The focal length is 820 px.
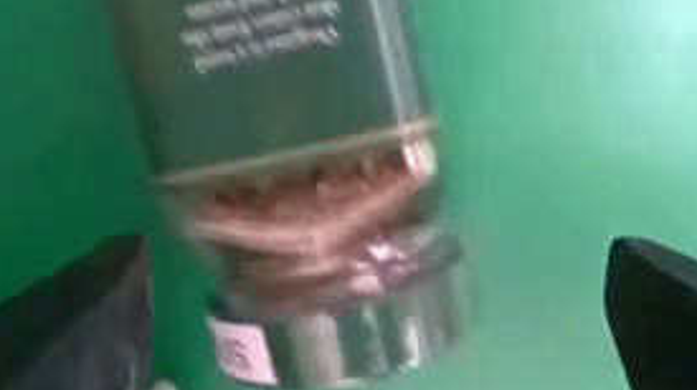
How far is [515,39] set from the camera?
151mm

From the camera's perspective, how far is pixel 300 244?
0.117 metres

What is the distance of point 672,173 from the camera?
0.508 feet

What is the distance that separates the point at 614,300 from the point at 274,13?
5.8cm

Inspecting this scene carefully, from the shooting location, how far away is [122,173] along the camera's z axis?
16.3 centimetres

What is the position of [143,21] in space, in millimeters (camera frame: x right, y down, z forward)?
(-29, -24, 113)

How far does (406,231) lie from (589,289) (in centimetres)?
5.8

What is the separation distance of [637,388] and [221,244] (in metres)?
0.058

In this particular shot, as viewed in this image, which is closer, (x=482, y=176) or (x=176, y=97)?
(x=176, y=97)

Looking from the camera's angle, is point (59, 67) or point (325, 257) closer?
point (325, 257)

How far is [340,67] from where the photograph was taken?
0.112 meters

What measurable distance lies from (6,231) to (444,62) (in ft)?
0.314

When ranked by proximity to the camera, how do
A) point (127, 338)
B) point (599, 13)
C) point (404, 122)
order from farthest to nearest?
1. point (599, 13)
2. point (404, 122)
3. point (127, 338)

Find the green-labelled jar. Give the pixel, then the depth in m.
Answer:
[247,11], 0.111 m

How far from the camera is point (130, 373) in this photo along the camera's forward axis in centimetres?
9.6

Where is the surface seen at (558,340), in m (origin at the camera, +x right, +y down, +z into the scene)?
(0.040, 0.028, 0.164)

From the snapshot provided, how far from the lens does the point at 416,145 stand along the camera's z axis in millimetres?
116

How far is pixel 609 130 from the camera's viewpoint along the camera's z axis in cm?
15.4
